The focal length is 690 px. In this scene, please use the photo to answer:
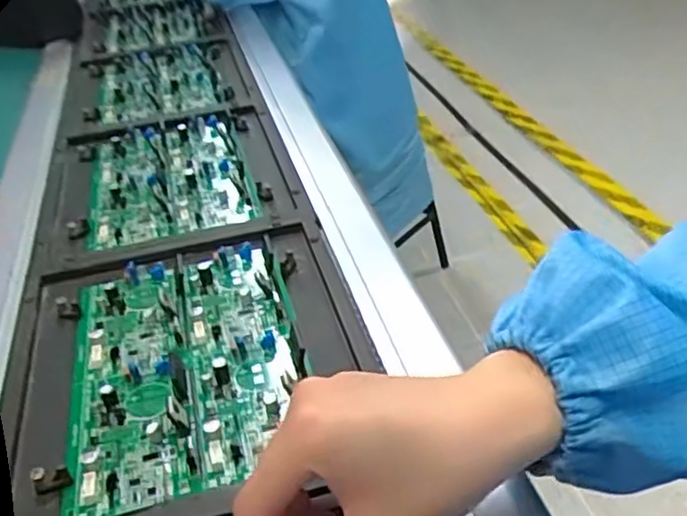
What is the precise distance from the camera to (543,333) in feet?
1.02

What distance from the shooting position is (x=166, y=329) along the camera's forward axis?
0.48 m

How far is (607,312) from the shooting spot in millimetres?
306

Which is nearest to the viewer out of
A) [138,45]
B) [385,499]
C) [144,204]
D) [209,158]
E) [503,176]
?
[385,499]

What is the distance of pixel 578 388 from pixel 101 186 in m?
0.51

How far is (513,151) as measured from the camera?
7.842 ft

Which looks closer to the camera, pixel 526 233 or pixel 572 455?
pixel 572 455

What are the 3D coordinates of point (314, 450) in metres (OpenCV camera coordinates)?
(-0.012, 0.077, 0.275)

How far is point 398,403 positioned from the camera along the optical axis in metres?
0.29

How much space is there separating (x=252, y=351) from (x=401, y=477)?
198mm

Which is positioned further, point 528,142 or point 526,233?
point 528,142

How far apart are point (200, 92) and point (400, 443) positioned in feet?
2.12

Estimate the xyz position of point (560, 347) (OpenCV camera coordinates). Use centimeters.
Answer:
(9.6, 4.0, 30.3)

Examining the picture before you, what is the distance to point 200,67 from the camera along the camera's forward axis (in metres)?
0.90

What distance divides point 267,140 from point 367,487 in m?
0.48

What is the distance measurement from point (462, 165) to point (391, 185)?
81.1cm

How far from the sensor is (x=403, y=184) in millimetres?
1496

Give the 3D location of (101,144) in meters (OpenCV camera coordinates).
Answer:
(-0.255, -0.120, 0.723)

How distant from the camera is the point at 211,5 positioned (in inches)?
43.63

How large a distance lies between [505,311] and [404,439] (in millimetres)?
95

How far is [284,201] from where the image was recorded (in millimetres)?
606

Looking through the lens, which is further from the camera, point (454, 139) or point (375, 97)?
point (454, 139)

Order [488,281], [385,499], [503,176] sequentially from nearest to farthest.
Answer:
1. [385,499]
2. [488,281]
3. [503,176]
